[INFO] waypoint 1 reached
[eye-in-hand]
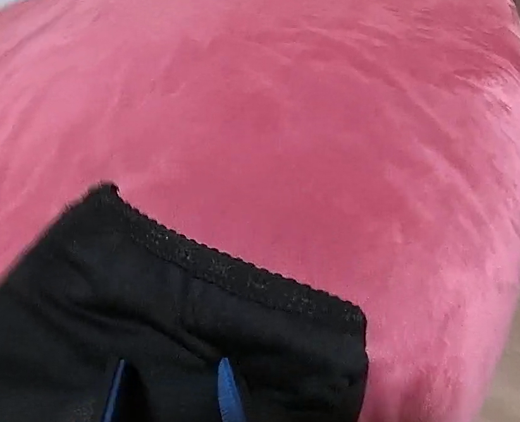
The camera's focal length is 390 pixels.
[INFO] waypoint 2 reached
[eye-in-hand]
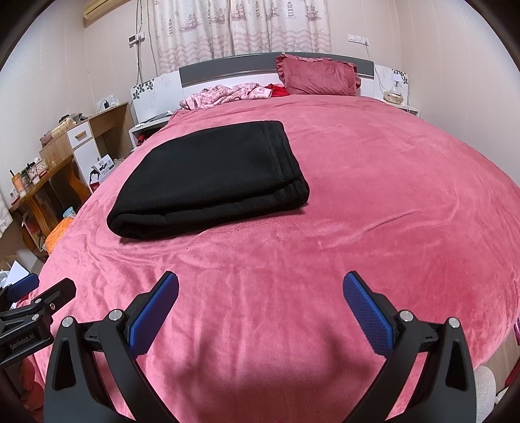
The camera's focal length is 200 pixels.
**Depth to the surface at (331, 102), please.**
Somewhere near 37.8 inches.

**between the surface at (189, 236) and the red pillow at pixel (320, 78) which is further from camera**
I'd go with the red pillow at pixel (320, 78).

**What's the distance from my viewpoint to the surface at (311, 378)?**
Around 4.7 inches.

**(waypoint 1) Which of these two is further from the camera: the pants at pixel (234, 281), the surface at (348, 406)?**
It would be the pants at pixel (234, 281).

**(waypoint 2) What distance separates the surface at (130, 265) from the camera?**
That's 8.8 inches.

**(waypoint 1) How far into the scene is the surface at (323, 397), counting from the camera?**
Around 4.2 inches.

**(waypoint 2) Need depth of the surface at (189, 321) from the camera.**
It's roughly 6.6 inches from the lens.

